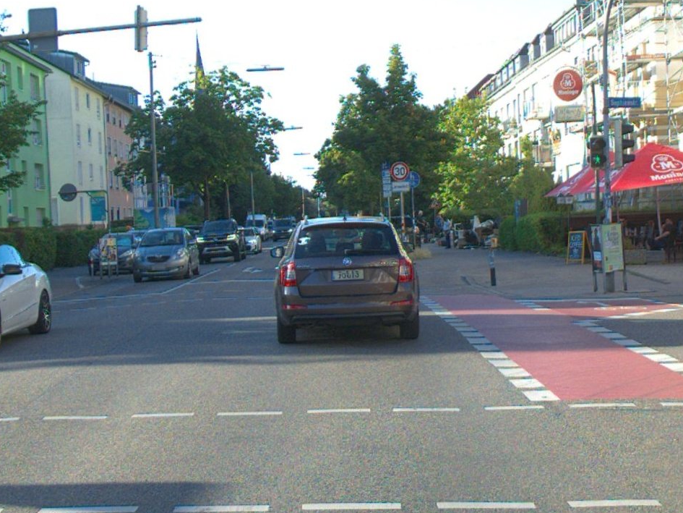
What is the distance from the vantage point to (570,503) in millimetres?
6175

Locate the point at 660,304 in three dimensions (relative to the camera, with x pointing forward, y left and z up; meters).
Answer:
(17.91, -4.92, -0.70)

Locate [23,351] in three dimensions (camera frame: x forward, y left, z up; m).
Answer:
(14.62, 3.95, -1.12)

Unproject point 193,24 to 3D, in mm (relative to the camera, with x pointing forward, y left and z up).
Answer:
(24469, 3105, 4630)

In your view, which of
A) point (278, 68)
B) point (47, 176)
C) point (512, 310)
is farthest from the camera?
point (47, 176)

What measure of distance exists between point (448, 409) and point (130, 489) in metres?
3.17

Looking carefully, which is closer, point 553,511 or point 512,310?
point 553,511

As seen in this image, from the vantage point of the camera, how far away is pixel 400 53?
4400 cm

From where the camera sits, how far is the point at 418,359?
12198 millimetres

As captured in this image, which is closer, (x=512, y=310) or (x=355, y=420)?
(x=355, y=420)

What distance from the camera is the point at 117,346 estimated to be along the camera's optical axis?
14455mm

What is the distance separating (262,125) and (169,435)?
63.1 metres

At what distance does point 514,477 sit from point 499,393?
2996 mm

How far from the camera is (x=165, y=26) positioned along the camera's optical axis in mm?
24426

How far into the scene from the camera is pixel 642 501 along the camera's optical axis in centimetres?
628

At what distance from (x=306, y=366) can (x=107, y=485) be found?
17.3ft

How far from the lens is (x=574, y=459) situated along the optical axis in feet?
23.9

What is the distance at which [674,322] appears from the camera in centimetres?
1470

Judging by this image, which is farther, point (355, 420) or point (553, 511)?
point (355, 420)

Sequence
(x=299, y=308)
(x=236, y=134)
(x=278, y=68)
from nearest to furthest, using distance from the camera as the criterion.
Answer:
(x=299, y=308)
(x=278, y=68)
(x=236, y=134)

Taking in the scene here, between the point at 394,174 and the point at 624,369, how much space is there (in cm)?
2812

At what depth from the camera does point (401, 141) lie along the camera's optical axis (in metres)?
42.9

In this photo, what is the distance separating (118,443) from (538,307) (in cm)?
1138
